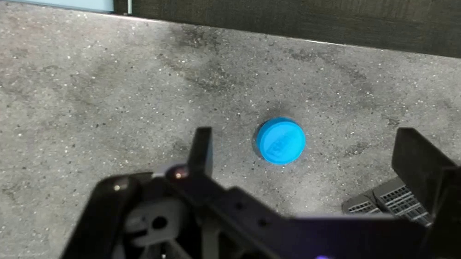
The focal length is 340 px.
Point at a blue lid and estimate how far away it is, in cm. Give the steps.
Location: (281, 141)
Opposite edges: (256, 141), (305, 141)
Size in pixels = 305 - 256 = 49 px
Real size ~ 7.8 cm
Distance from the camera = focal length * real size / size in pixels = 340 * 7.8 / 49 = 54.1 cm
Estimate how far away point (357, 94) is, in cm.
53.8
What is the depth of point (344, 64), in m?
0.517
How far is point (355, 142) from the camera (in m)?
0.566
